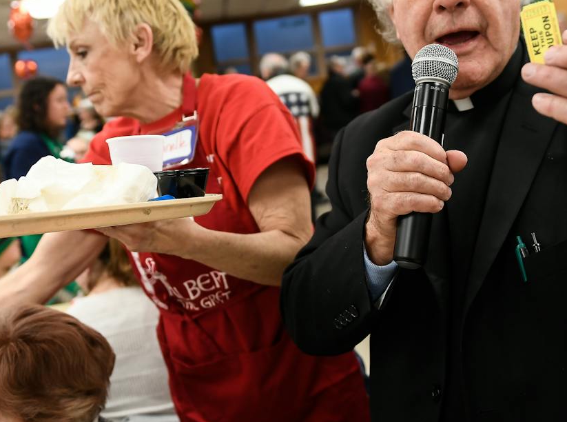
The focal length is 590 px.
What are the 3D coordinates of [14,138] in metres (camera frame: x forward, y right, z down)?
(3.50, -1.61, -0.43)

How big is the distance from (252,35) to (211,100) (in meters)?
14.0

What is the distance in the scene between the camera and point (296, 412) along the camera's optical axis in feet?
4.76

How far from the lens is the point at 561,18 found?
21.0 feet

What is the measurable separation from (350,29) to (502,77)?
1471cm

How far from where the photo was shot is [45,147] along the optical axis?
3427 millimetres

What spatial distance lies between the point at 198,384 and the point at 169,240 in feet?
2.09

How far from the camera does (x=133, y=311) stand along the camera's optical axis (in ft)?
7.17

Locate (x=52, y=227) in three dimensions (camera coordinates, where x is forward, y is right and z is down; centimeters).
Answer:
(74, -29, 2)

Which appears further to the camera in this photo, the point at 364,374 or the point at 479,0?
the point at 364,374

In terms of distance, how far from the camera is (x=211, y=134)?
136 cm

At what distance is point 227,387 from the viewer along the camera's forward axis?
1442 mm

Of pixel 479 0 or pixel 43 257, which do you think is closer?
pixel 479 0

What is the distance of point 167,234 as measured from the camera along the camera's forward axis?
0.96m

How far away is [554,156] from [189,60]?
910 mm

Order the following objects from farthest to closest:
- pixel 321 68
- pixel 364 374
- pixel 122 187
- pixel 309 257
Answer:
pixel 321 68 > pixel 364 374 > pixel 309 257 > pixel 122 187

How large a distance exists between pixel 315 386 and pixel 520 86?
837mm

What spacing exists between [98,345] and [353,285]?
31.8 inches

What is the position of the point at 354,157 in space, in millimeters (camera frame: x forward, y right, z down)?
(1200, 142, -109)

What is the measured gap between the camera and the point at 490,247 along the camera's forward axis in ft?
3.09

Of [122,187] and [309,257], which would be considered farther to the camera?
[309,257]

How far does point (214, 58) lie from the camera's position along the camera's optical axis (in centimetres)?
1481

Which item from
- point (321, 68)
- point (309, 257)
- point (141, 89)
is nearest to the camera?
point (309, 257)
